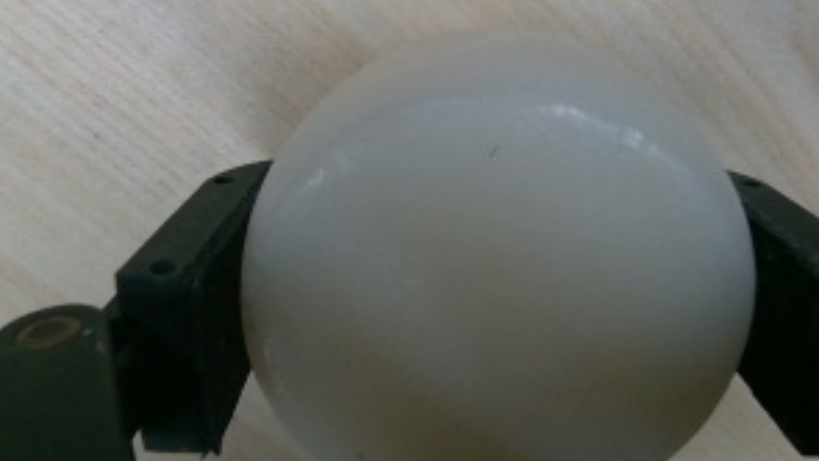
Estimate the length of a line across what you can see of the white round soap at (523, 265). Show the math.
Physical size: about 6.2 cm
Edges: (245, 265), (750, 265)
Size in the image = 750 - 245 = 505 px
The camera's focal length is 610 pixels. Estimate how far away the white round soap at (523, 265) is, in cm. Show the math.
Distance from the camera = focal length * physical size / size in the image = 610 * 6.2 / 505 = 7.5 cm
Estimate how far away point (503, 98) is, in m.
0.066
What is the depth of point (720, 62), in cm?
10.9
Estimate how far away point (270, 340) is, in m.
0.076
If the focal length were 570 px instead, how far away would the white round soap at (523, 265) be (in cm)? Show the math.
Distance from the camera = focal length * physical size / size in the image = 570 * 6.2 / 505 = 7.0 cm
